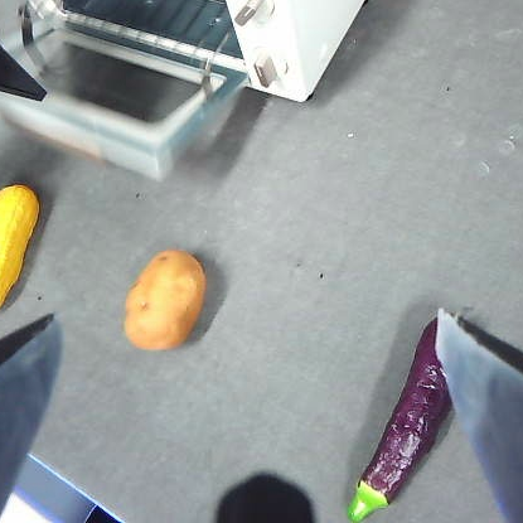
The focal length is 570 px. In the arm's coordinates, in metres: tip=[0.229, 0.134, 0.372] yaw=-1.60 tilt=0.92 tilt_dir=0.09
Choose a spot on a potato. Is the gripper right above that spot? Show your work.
Potato: pixel (166, 295)
Going straight down, the gripper lands at: (321, 491)
Offset right in the picture ~ -0.120 m
Offset up in the picture ~ 0.145 m
Picture right, in the arm's axes = (cos(yaw), sin(yaw)) = (cos(-1.60), sin(-1.60)) = (-0.029, -1.000)
Picture up, in the arm's axes = (-sin(yaw), cos(yaw)) = (1.000, -0.029)
Move = offset right * picture right + offset up * picture up = -0.120 * (-0.029, -1.000) + 0.145 * (1.000, -0.029) = (0.148, 0.116) m
Target = tip + move = (0.229, 0.134) + (0.148, 0.116) = (0.377, 0.250) m
Distance to move = sqrt(0.148**2 + 0.116**2) = 0.188 m
Lined up (within 0.02 m)? 0.188 >= 0.02, so no
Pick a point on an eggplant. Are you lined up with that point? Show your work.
Eggplant: pixel (425, 402)
Going straight down, the gripper lands at: (321, 491)
Offset right in the picture ~ 0.080 m
Offset up in the picture ~ 0.055 m
Picture right, in the arm's axes = (cos(yaw), sin(yaw)) = (cos(-1.60), sin(-1.60)) = (-0.029, -1.000)
Picture up, in the arm's axes = (-sin(yaw), cos(yaw)) = (1.000, -0.029)
Move = offset right * picture right + offset up * picture up = 0.080 * (-0.029, -1.000) + 0.055 * (1.000, -0.029) = (0.053, -0.082) m
Target = tip + move = (0.229, 0.134) + (0.053, -0.082) = (0.282, 0.052) m
Distance to move = sqrt(0.053**2 + (-0.082)**2) = 0.098 m
Lined up (within 0.02 m)? 0.098 >= 0.02, so no
